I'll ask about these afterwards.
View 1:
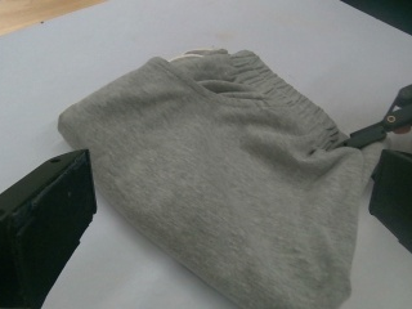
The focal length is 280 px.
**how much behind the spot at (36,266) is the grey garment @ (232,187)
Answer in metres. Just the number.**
0.137

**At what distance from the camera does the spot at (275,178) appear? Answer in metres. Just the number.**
0.213

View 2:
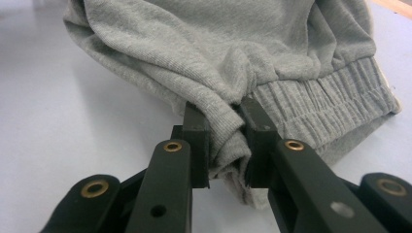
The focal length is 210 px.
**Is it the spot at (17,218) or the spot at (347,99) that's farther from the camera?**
spot at (347,99)

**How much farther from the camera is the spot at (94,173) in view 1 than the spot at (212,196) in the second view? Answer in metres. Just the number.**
0.048

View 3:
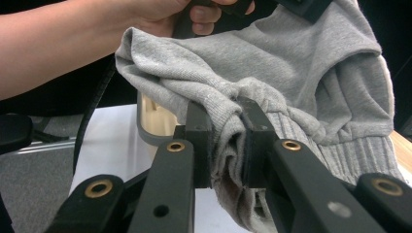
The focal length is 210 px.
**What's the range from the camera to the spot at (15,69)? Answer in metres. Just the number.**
0.253

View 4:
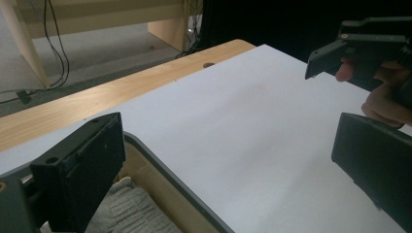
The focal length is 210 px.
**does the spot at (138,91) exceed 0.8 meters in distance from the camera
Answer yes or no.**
No

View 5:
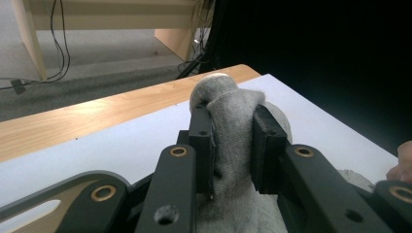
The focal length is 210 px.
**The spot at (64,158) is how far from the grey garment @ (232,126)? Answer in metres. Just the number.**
0.311

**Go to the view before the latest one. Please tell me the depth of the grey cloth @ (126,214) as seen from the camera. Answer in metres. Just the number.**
0.209

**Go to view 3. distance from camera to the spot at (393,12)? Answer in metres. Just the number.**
0.946

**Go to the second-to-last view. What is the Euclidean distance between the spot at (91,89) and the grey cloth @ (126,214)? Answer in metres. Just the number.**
0.325

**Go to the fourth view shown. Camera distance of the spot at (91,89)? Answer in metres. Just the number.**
0.443

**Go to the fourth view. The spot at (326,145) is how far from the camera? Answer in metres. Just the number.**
0.391

